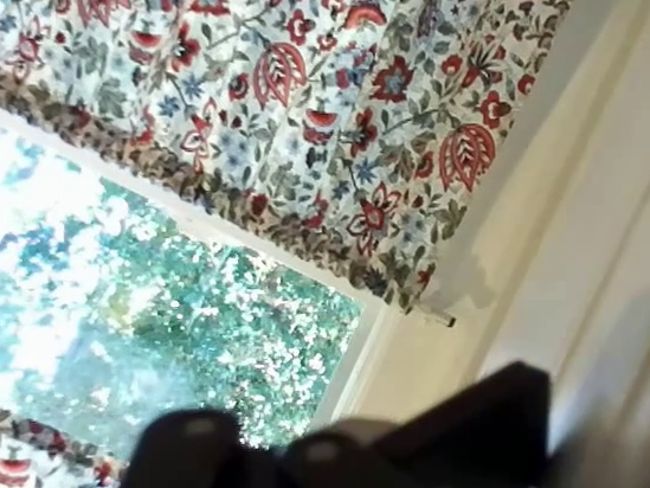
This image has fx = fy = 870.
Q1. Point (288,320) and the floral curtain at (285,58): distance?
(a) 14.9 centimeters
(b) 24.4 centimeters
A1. (b)

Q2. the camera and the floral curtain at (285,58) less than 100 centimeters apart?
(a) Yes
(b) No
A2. (a)

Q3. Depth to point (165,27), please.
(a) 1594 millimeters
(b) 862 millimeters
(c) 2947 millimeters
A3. (b)

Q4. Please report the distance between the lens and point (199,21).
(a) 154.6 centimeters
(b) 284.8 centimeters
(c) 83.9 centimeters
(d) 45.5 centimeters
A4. (c)

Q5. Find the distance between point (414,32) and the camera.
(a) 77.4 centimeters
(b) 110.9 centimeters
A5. (a)

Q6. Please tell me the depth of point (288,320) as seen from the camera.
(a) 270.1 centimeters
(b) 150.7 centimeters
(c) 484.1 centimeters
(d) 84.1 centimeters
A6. (d)

